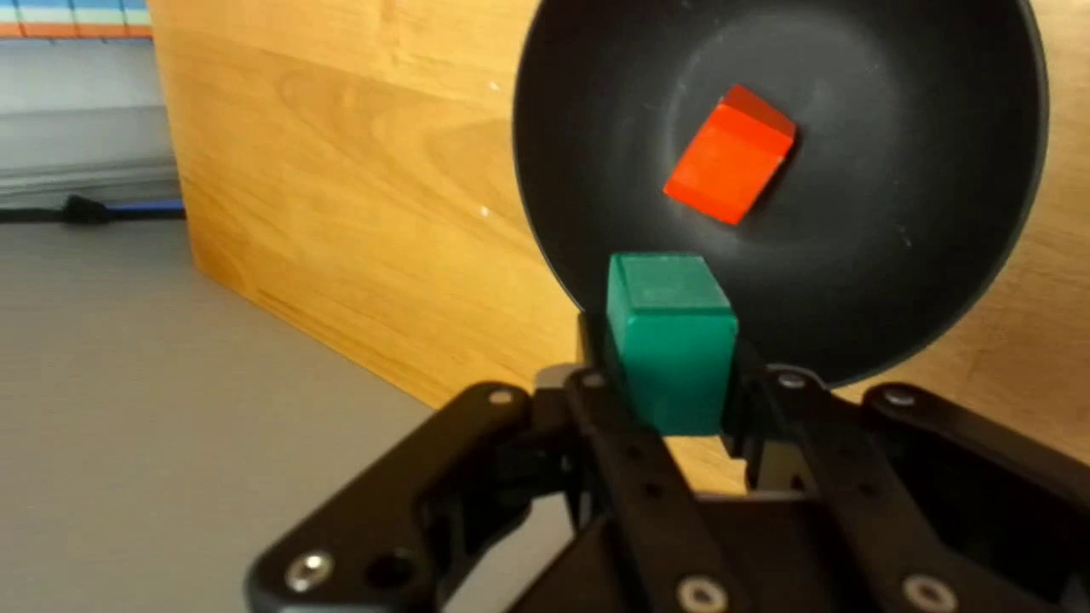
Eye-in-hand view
[request] How wide should I open the fingers to get around the orange block at (729, 163)?
[reply] Approximately 4.9 centimeters.
[request] From this vantage point, how far off is the orange block at (729, 163)?
[reply] Approximately 24.2 centimeters.
[request] Looking at this photo, what's the depth of the green block at (681, 367)?
[reply] Approximately 14.0 centimeters.
